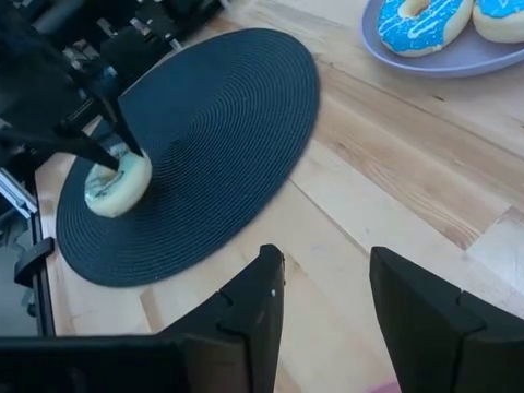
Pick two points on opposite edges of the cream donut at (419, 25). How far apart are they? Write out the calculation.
Physical span: about 7.3 cm
Opposite edges: (378, 28), (462, 28)
Apparent span = 462 - 378 = 84 px
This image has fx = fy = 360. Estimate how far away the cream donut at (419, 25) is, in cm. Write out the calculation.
Depth = focal length * physical span / apparent span = 360 * 7.3 / 84 = 31.3 cm
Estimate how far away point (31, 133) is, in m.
0.296
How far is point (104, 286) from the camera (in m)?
0.351
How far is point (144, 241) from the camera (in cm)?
35.8
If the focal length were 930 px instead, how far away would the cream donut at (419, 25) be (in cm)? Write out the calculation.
Depth = focal length * physical span / apparent span = 930 * 7.3 / 84 = 80.8 cm
